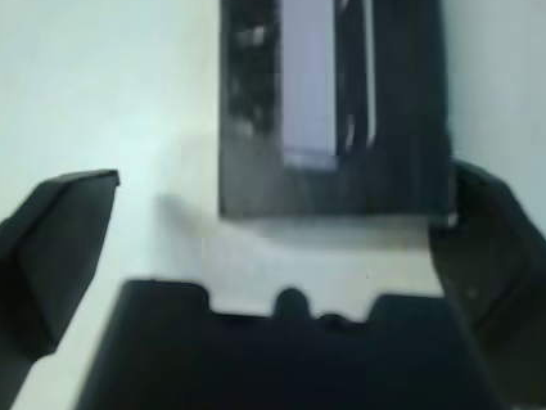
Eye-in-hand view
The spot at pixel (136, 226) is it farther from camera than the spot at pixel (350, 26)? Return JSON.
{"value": true}
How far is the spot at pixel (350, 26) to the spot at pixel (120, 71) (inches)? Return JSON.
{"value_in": 2.9}
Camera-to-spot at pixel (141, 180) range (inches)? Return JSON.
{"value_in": 4.6}
